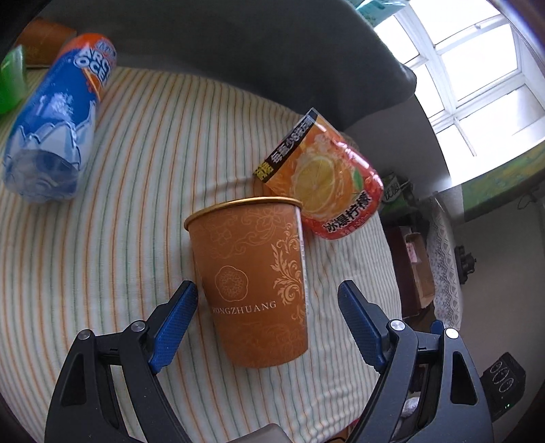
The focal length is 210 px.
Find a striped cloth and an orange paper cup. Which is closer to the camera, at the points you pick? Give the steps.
Striped cloth: pixel (136, 204), depth: about 12.5 cm
Orange paper cup: pixel (252, 286), depth: about 9.5 cm
Compare the depths: 9.5 < 12.5
Closer: orange paper cup
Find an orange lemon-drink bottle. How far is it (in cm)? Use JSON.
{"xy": [324, 184], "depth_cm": 16.1}
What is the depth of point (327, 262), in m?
0.21
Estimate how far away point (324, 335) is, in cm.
17.7
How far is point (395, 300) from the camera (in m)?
0.27
